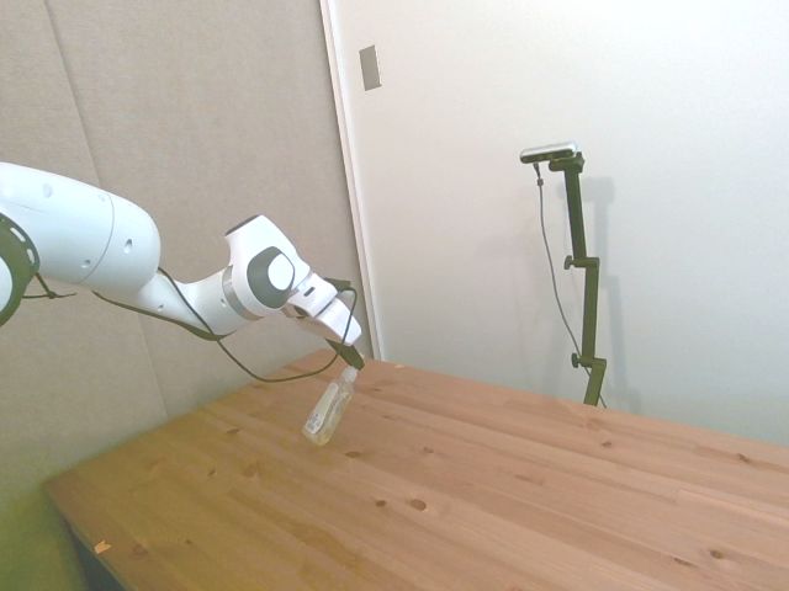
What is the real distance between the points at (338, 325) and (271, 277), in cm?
14.3
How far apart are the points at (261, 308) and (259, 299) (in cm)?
1.7
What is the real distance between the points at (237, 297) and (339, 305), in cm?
16.9
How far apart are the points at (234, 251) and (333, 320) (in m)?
0.189
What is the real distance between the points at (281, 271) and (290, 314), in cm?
11.9
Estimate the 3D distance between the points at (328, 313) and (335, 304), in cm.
2.0
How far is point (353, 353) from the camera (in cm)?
91.9
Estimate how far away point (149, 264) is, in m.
0.558
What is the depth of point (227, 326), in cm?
75.5
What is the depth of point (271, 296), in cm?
72.0
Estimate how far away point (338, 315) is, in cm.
80.5
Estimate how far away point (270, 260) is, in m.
0.730
